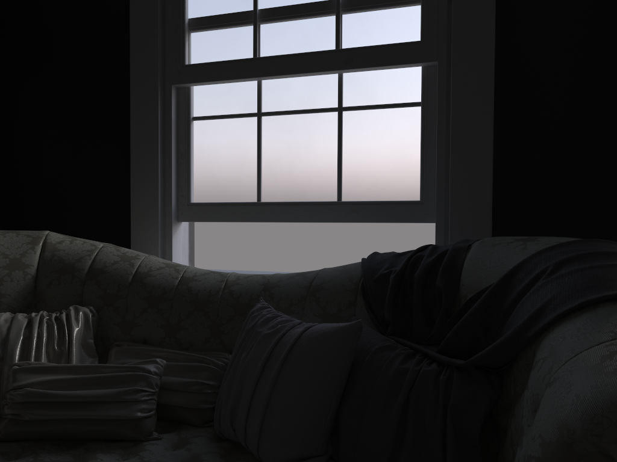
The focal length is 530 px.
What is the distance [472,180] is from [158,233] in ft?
5.25

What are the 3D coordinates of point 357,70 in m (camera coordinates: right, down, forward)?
(0.23, -0.81, 2.51)

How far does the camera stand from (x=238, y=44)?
2.71 metres

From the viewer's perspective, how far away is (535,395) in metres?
1.10

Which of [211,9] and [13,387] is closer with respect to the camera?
[13,387]

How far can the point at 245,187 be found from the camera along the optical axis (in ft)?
9.11

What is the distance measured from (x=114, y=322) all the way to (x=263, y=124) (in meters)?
1.22

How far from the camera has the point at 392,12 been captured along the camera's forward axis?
246 cm

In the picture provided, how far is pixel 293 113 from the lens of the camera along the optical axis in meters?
2.68

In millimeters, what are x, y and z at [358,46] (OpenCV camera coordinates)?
(234, -920, 2515)

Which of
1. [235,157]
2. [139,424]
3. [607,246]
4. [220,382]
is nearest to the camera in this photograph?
[607,246]

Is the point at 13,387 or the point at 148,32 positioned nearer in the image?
the point at 13,387

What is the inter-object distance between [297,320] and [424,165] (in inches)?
42.7

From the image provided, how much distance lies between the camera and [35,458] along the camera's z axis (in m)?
1.62

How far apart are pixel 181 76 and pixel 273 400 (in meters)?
1.88

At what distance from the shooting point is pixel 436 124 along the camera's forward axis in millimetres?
2437

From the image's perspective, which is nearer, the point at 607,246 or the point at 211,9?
the point at 607,246

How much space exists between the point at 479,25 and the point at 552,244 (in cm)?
124

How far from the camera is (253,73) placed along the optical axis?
2.66m

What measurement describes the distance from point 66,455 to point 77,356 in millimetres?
471

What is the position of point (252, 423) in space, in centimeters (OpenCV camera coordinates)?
(-17, 55, 161)

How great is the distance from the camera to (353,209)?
257 centimetres

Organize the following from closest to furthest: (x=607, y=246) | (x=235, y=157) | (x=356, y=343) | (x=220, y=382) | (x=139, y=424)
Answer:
(x=607, y=246) < (x=356, y=343) < (x=139, y=424) < (x=220, y=382) < (x=235, y=157)
